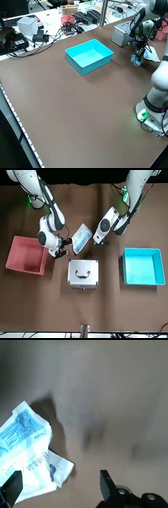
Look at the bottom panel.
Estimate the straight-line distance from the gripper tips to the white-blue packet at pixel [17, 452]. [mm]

About 103 mm.

